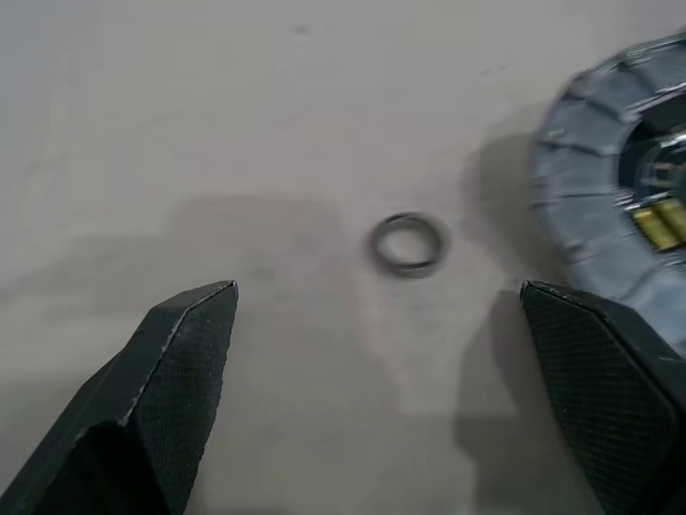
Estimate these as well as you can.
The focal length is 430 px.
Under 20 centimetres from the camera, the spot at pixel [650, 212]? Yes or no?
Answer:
yes
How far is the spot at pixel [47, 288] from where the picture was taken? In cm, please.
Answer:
approx. 10.9 centimetres
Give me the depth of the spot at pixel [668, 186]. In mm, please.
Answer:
approx. 99 millimetres
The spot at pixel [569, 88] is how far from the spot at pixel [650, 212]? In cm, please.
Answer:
approx. 3.9 centimetres
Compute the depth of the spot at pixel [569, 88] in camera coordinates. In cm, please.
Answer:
approx. 11.2 centimetres
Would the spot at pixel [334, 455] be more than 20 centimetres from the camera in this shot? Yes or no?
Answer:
no
